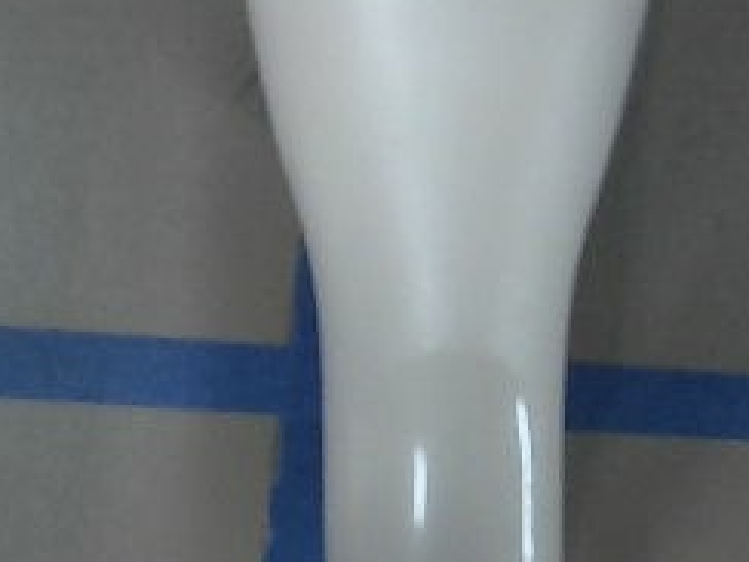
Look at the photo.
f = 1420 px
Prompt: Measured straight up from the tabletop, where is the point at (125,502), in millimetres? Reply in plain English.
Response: Relative to the tabletop, the height of the point at (125,502) is 0 millimeters.

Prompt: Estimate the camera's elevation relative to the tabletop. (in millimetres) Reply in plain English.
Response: The lens's height over the tabletop is 172 millimeters.

